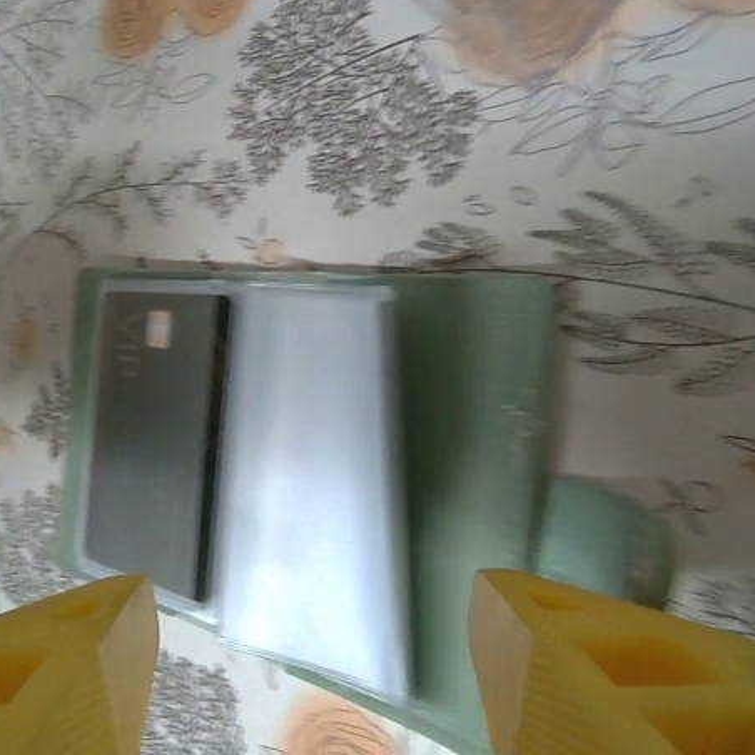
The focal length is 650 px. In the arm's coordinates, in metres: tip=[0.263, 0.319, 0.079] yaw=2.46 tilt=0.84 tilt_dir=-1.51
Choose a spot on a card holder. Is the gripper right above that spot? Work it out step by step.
Card holder: pixel (468, 421)
Spot straight below the gripper: (475, 547)
Offset right in the picture ≈ 0.000 m
Offset up in the picture ≈ 0.027 m
Picture right, in the arm's axes = (cos(yaw), sin(yaw)) = (cos(2.46), sin(2.46)) = (-0.777, 0.630)
Picture up, in the arm's axes = (-sin(yaw), cos(yaw)) = (-0.630, -0.777)
Move = offset right * picture right + offset up * picture up = 0.000 * (-0.777, 0.630) + 0.027 * (-0.630, -0.777) = (-0.017, -0.021) m
Target = tip + move = (0.263, 0.319) + (-0.017, -0.021) = (0.246, 0.298) m
Distance to move = sqrt((-0.017)^2 + (-0.021)^2) = 0.027 m
Lined up (within 0.02 m)? 0.027 >= 0.02, so no
